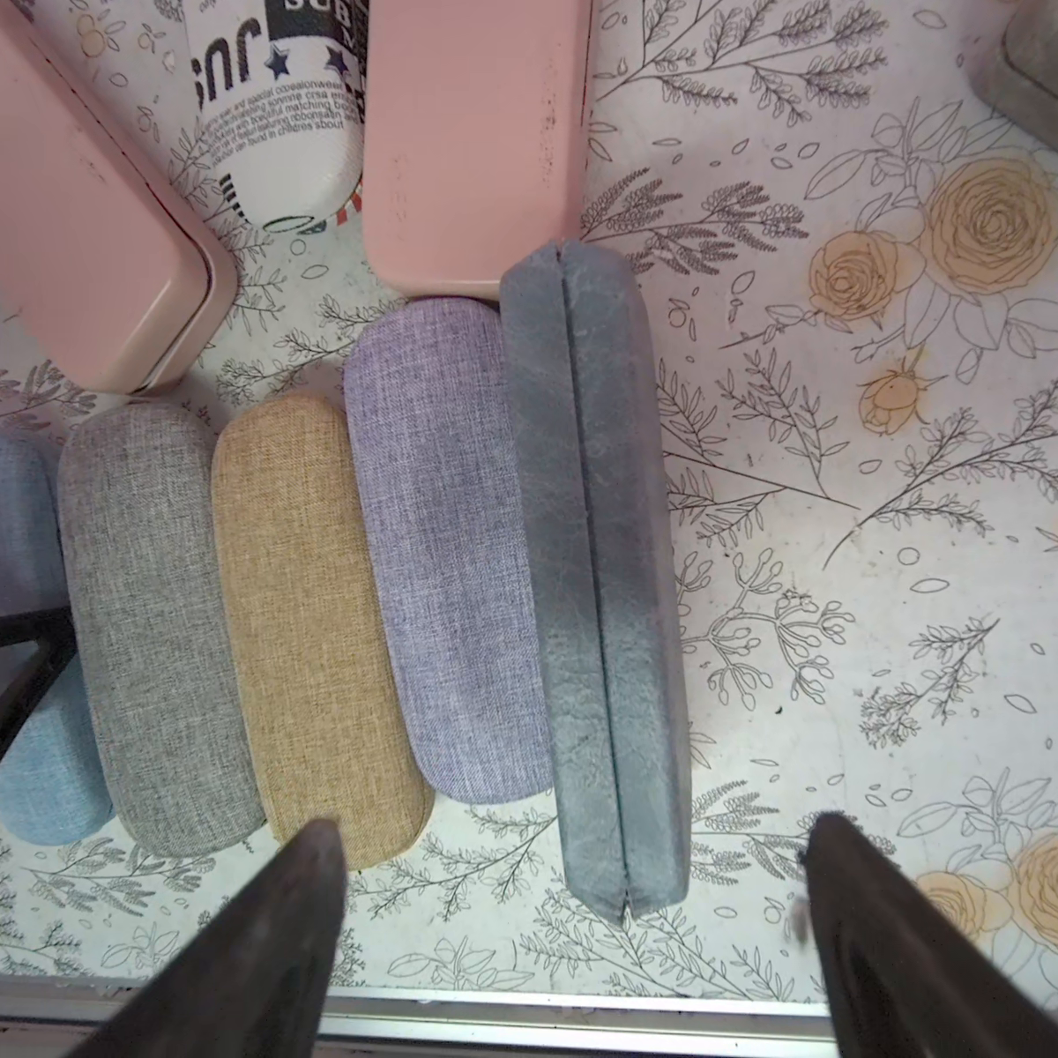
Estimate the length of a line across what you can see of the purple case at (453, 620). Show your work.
Physical size ≈ 15.4 cm
Edge pixels: (415, 301), (476, 804)
Size in the image = √((476 - 415)² + (804 - 301)²) = 507 px
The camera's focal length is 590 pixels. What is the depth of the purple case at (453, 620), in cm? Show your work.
Depth = focal length · physical size / size in the image = 590 · 15.4 / 507 = 17.9 cm
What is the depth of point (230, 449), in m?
0.204
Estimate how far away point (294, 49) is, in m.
0.187
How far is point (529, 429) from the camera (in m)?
0.148
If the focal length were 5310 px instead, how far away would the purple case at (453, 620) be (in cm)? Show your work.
Depth = focal length · physical size / size in the image = 5310 · 15.4 / 507 = 161.3 cm
